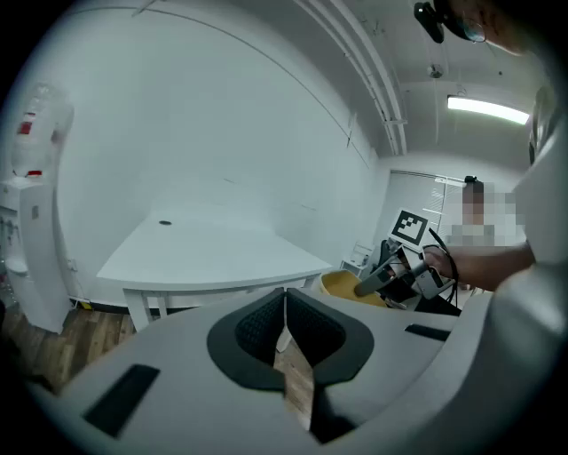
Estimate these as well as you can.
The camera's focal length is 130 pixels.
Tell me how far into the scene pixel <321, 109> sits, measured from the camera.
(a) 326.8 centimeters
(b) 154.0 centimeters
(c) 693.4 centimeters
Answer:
b
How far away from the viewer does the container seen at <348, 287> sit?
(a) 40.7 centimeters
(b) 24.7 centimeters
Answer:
b
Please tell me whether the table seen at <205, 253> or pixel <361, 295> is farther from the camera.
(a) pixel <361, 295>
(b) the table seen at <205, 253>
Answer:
b
